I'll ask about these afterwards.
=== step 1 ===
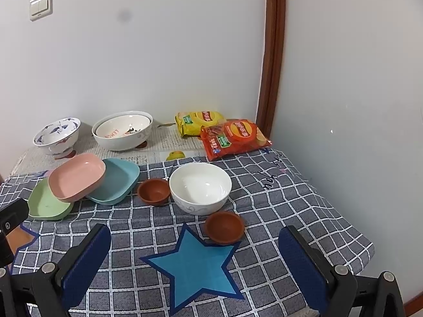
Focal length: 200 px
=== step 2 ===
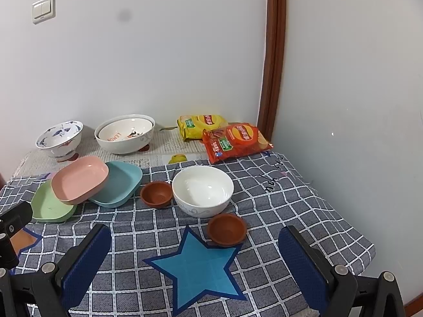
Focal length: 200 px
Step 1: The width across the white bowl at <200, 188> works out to 0.120 meters.
